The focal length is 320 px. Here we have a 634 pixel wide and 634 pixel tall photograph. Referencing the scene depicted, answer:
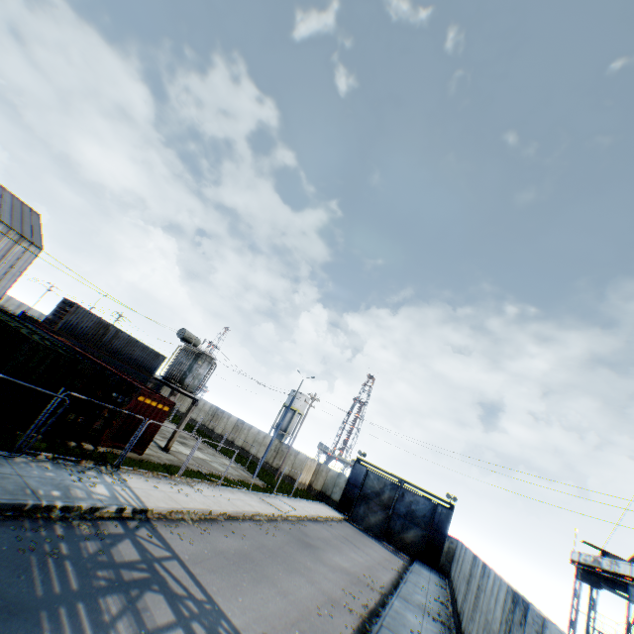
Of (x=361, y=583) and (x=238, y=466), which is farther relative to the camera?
(x=238, y=466)

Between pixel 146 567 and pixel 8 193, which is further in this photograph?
pixel 8 193

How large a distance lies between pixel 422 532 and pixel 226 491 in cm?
2415

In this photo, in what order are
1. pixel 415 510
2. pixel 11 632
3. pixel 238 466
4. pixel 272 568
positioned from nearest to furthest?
pixel 11 632, pixel 272 568, pixel 238 466, pixel 415 510

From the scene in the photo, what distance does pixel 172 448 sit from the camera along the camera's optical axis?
22.5m

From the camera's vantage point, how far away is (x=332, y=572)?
49.5ft

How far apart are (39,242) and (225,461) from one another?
4454 cm

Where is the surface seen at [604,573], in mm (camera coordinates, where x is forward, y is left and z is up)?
(21953, -19929, -17734)

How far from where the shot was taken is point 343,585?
14.0 meters

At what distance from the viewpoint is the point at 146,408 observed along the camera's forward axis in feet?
53.2

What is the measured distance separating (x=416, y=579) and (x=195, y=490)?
1744 centimetres

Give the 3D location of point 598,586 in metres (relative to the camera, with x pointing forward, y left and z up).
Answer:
(24.98, -22.21, -21.28)

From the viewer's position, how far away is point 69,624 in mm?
5422

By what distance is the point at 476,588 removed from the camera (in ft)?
42.5

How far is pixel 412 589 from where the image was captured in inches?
734

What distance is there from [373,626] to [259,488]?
1462cm

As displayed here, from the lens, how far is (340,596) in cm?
1266

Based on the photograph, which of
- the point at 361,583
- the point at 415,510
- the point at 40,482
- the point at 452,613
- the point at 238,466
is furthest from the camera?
the point at 415,510

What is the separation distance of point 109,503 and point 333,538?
56.9 ft

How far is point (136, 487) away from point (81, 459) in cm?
229

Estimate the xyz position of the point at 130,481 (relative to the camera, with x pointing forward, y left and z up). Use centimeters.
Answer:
(1238, 729, -644)

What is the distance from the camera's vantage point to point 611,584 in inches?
959

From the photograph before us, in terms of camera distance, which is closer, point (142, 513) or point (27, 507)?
point (27, 507)
